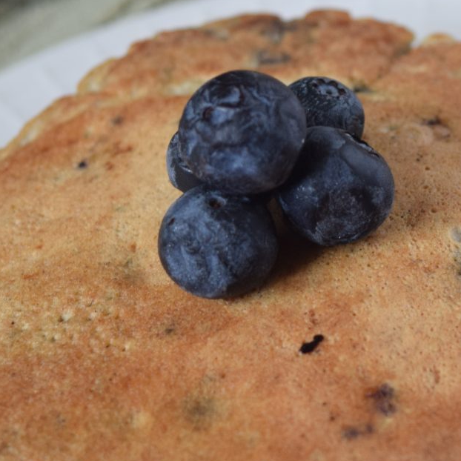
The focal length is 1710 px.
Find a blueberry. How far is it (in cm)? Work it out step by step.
Location: (242, 133)
Edge pixels: (184, 162), (299, 103)
Size in the image = sqrt((299 - 184)^2 + (162 - 103)^2) = 129 px
Real size: about 1.6 cm
Depth = focal length * real size / size in the image = 1710 * 1.6 / 129 = 21.2 cm
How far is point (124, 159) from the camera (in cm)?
24.6
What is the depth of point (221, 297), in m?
0.22
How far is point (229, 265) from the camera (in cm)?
21.2
